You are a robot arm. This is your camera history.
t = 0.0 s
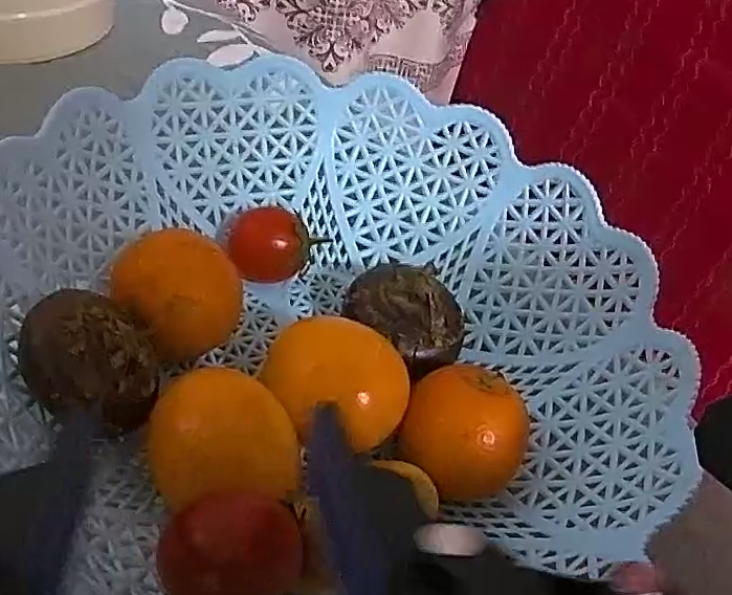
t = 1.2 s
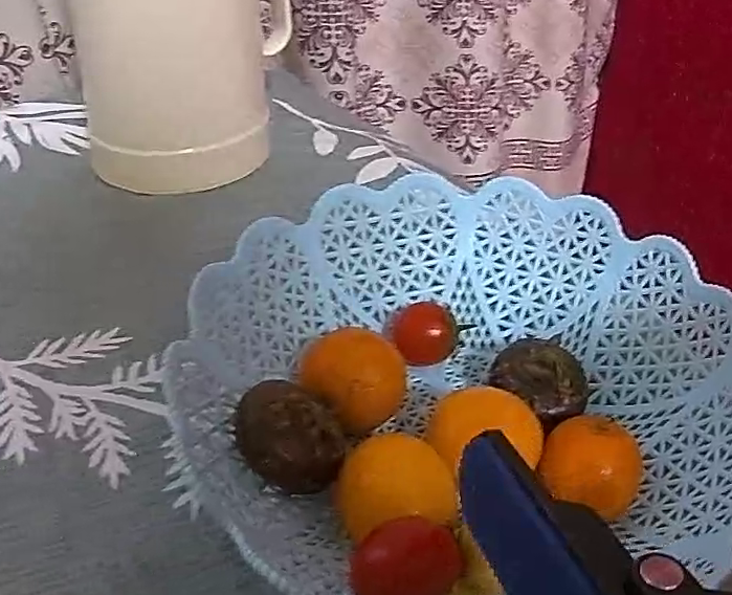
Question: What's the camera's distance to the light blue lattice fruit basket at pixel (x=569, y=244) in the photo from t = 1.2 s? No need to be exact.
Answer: Approximately 286 mm.

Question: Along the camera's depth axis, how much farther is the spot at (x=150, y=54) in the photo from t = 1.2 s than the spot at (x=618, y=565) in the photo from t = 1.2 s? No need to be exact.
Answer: Approximately 259 mm.

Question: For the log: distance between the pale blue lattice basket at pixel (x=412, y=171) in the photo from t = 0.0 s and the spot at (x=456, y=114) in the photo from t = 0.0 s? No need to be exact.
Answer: Approximately 28 mm.

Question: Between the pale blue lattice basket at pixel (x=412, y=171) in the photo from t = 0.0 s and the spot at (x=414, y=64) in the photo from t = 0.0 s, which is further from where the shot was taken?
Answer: The spot at (x=414, y=64) in the photo from t = 0.0 s.

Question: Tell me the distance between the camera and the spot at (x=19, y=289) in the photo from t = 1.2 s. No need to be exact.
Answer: Approximately 296 mm.

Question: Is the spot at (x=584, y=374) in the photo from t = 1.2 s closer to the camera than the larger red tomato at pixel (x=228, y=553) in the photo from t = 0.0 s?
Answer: No.

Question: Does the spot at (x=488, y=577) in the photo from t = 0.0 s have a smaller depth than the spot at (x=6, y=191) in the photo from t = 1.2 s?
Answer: Yes.

